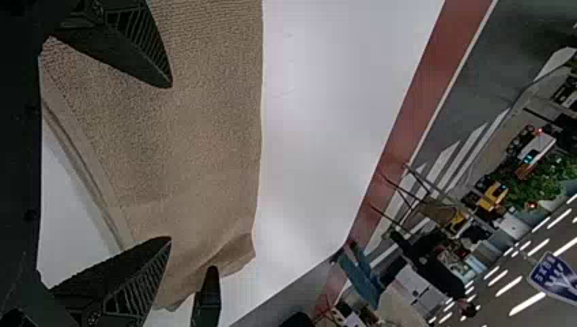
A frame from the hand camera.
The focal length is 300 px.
### Tell me how far it is between point (512, 130) and point (531, 175). (Unit: meters) Format: JSON
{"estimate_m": 2.80}

### What distance separates point (343, 209) from the camera? (Unit: meters) Format: JSON
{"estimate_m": 0.69}

### Please compute the straight-line distance between point (259, 240) and point (510, 153). (Unit: meters) Format: JSON
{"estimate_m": 8.98}

### Where along the depth axis is point (512, 130), counting from the camera? (Unit: meters) Format: JSON
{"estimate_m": 6.35}

### What margin of depth does point (510, 153) have over point (259, 240)? (Unit: meters) Format: JSON
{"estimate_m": 6.91}

### point (278, 76) further than 0.2m from cam
Format: JSON
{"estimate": true}

### Depth estimate for point (531, 175), please. (Unit: meters) Format: JSON
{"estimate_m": 8.13}

